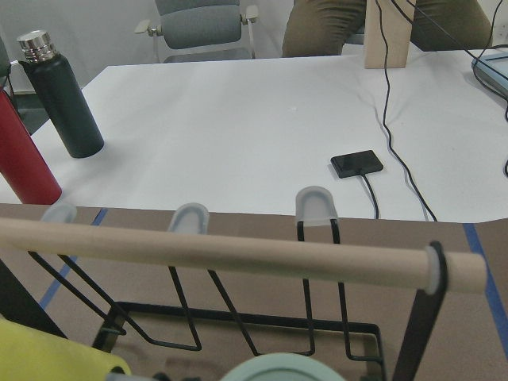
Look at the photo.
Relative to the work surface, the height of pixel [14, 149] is 11.7 cm.
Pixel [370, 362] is 10.5 cm above the work surface.
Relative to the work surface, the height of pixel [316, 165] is 0.0 cm.
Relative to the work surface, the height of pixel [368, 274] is 27.6 cm.
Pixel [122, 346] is 10.4 cm above the work surface.
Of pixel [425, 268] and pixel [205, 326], pixel [425, 268] is higher.
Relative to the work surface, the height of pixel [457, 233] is 10.4 cm.
